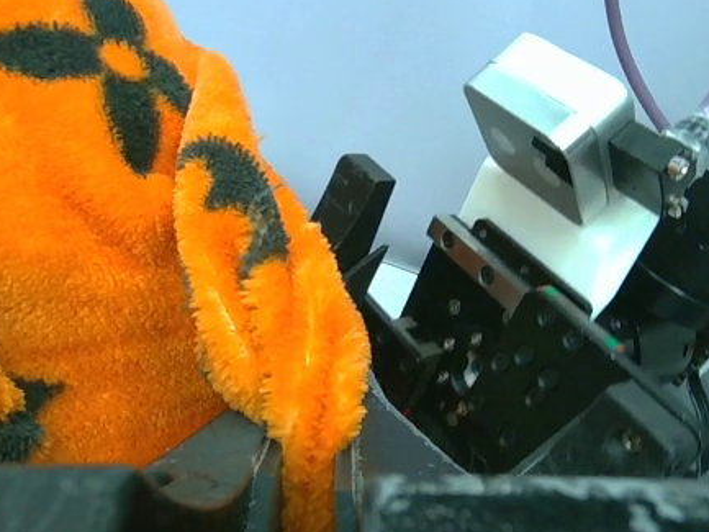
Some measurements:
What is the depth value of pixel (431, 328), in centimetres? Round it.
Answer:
23
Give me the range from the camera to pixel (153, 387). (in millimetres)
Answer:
117
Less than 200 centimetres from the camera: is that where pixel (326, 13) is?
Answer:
yes
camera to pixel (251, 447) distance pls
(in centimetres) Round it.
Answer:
8
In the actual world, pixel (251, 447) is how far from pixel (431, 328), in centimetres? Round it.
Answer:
16
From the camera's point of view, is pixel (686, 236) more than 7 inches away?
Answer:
yes
